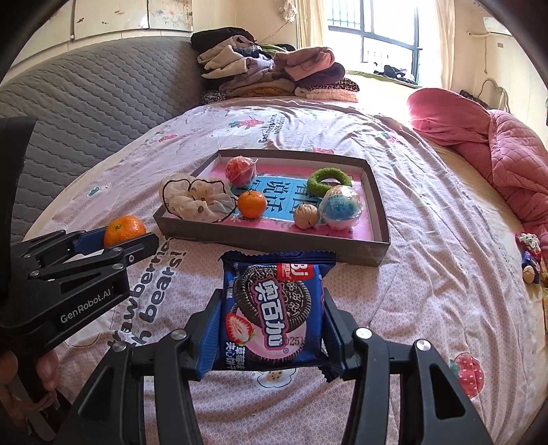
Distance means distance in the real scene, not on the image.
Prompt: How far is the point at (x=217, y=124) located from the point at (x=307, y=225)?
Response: Looks like 558 mm.

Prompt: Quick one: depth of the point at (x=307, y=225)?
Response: Depth: 253 mm.

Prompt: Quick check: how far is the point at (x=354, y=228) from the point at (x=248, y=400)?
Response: Best guess: 229 mm.

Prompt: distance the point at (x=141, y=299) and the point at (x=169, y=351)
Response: About 175 mm.

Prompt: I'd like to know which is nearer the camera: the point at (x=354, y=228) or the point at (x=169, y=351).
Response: The point at (x=169, y=351), I think.

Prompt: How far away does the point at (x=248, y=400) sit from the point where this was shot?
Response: Roughly 133 mm from the viewpoint.

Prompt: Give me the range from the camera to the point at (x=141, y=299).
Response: 199 mm from the camera.

